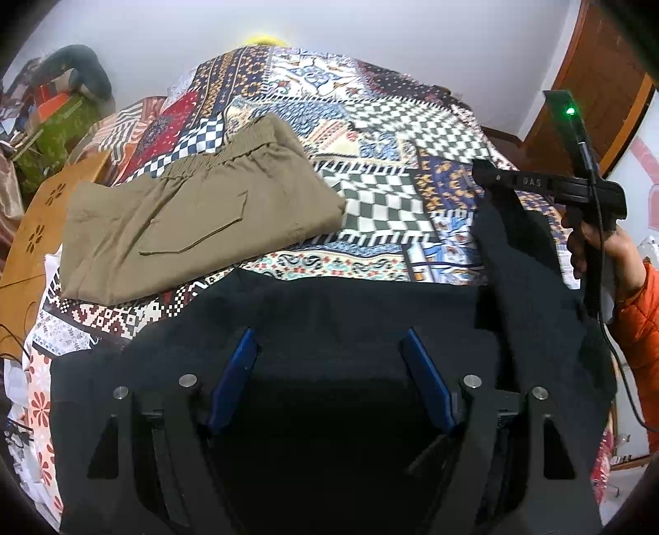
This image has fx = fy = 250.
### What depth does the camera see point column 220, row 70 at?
approximately 37.5 centimetres

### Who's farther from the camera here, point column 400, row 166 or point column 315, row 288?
point column 400, row 166

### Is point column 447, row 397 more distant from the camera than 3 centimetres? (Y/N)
Y

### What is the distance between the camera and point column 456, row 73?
approximately 110.8 centimetres

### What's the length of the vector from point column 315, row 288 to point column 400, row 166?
approximately 19.8 centimetres

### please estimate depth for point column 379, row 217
approximately 22.7 centimetres

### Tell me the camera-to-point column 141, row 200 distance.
approximately 22.4 centimetres

